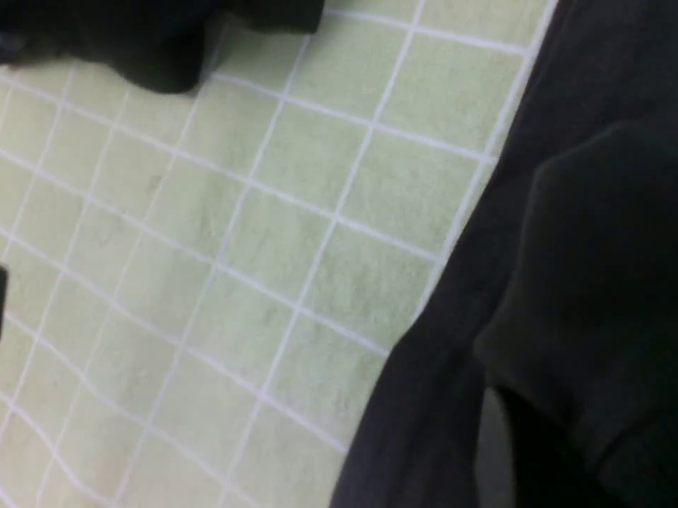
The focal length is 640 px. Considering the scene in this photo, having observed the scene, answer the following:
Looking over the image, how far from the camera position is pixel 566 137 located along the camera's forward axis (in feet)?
0.661

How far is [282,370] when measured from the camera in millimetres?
255

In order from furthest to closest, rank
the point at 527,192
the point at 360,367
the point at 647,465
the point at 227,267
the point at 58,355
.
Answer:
the point at 58,355 > the point at 227,267 > the point at 360,367 > the point at 527,192 > the point at 647,465

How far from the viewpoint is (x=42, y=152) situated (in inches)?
14.08

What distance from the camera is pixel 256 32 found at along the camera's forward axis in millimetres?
290

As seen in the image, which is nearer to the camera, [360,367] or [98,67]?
[360,367]

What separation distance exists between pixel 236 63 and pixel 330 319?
5.05 inches

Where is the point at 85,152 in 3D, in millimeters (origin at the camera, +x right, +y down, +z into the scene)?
(-135, -54, 339)

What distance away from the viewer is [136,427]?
29.0 cm

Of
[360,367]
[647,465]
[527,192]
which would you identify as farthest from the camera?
[360,367]

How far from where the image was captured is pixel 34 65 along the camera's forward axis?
37.3 centimetres

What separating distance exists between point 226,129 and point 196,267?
0.209 ft

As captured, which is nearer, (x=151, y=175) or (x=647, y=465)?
(x=647, y=465)

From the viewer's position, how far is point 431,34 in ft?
0.790

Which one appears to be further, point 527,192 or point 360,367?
point 360,367

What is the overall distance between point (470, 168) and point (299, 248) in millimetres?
75

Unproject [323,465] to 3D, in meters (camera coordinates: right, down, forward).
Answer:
(-0.006, 0.079, 0.239)

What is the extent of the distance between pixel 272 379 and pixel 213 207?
0.083 m

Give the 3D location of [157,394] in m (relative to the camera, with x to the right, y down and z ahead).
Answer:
(-0.082, 0.064, 0.287)

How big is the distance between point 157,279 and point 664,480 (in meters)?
0.250

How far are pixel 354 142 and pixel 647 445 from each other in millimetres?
182

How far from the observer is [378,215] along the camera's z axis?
0.243 metres

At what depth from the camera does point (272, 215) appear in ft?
0.884
